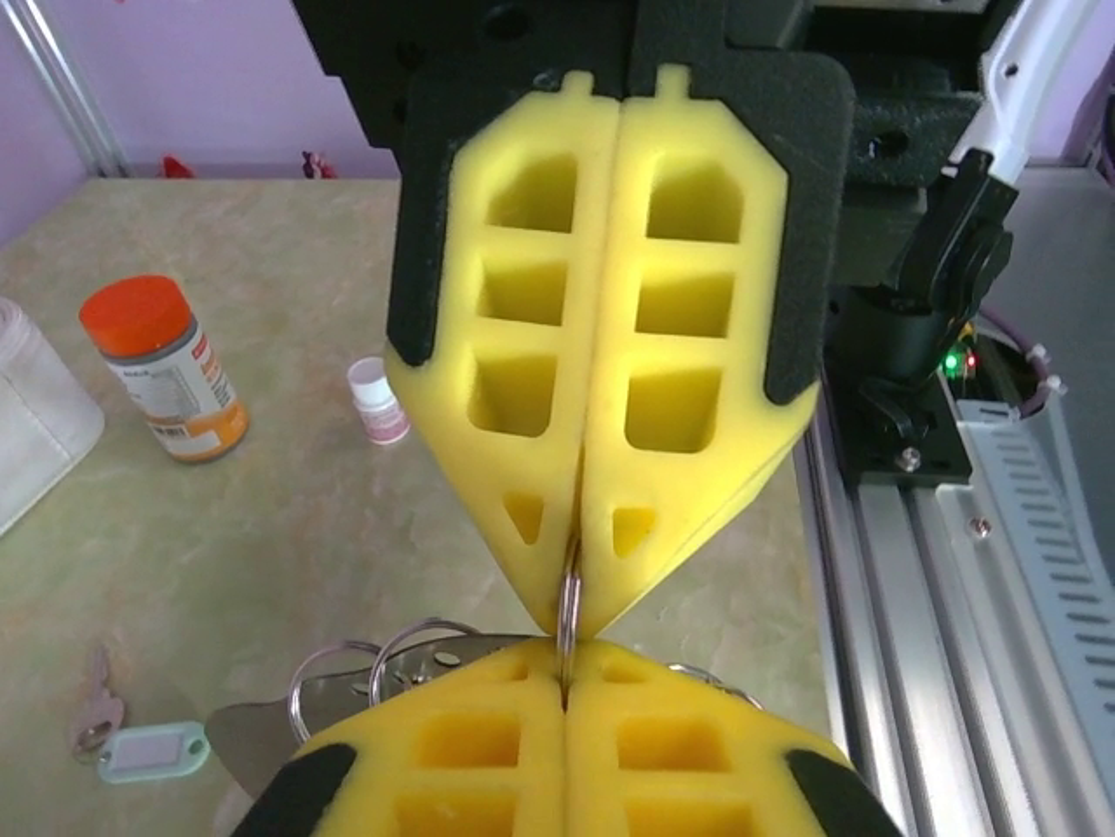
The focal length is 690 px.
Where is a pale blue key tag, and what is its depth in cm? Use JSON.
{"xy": [168, 750], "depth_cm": 30.3}
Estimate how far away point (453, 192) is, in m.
0.08
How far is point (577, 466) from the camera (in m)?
0.08
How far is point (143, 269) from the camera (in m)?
0.60
